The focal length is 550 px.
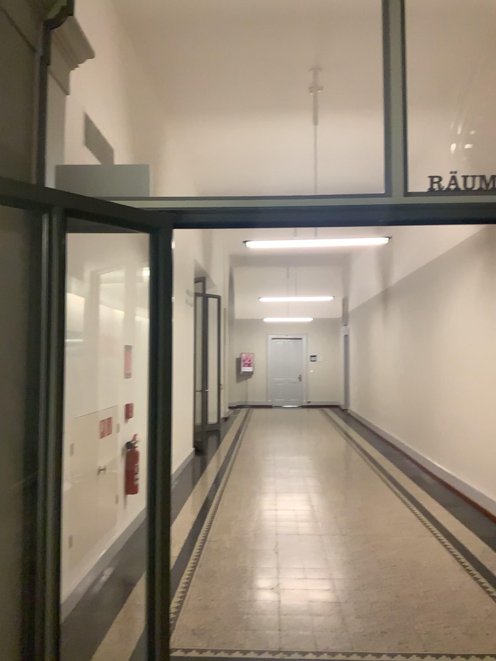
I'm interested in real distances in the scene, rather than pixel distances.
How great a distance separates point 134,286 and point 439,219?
1.11 m

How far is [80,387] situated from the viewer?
1.63 metres

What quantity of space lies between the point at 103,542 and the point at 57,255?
2.94 feet

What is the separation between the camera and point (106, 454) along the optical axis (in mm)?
1737

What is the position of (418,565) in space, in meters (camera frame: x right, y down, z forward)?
(1.30, 1.83, 4.16)

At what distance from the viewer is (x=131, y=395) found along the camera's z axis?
1915 mm

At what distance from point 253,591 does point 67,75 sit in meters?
3.32

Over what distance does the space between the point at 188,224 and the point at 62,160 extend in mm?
870

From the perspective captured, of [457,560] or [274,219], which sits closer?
[274,219]

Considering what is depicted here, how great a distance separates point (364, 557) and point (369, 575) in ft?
1.08

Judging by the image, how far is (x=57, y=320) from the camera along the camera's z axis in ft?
5.17

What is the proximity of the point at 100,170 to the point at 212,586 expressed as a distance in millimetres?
2997

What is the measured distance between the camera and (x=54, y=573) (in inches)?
62.7

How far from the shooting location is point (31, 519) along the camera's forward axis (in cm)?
185

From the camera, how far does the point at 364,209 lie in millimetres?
1986

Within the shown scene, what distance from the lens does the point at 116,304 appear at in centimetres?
180

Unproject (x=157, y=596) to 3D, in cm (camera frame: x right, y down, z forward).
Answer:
(-29, 88, 177)

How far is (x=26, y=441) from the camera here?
185 cm

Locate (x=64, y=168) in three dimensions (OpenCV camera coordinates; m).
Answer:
(-0.67, -0.57, 2.02)
